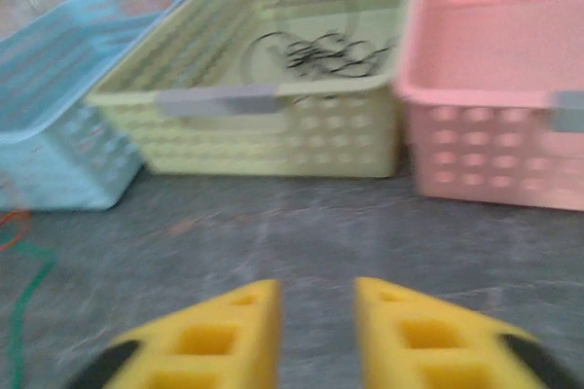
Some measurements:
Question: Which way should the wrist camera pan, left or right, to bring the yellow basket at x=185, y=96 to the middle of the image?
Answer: left

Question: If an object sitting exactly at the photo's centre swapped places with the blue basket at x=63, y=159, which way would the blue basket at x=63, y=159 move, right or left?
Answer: right

